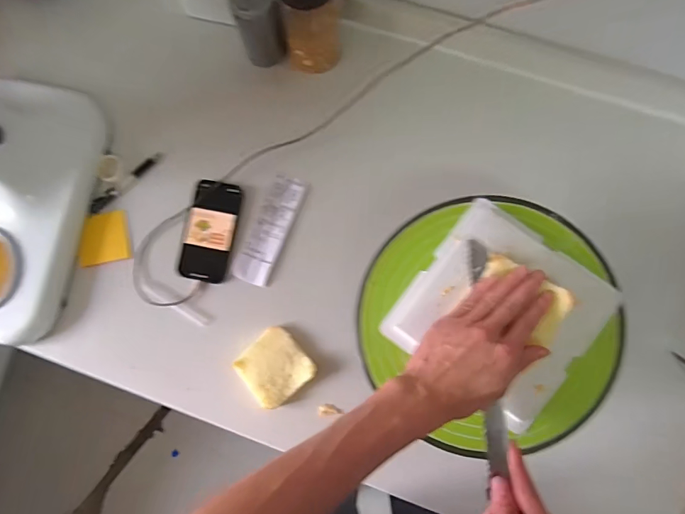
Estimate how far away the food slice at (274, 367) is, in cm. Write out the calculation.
Edges: (247, 390), (300, 347)
Physical span parallel to the image plane ~ 9.7 cm
Apparent span = sqrt((300 - 247)**2 + (390 - 347)**2) = 68 px
Focal length ~ 450 px
Distance = focal length * physical span / apparent span = 450 * 9.7 / 68 = 64.2 cm
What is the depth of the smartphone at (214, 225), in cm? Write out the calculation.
Edges: (220, 182), (199, 281)
Physical span parallel to the image plane ~ 15.0 cm
Apparent span = sqrt((220 - 199)**2 + (281 - 182)**2) = 101 px
Distance = focal length * physical span / apparent span = 450 * 15.0 / 101 = 66.8 cm
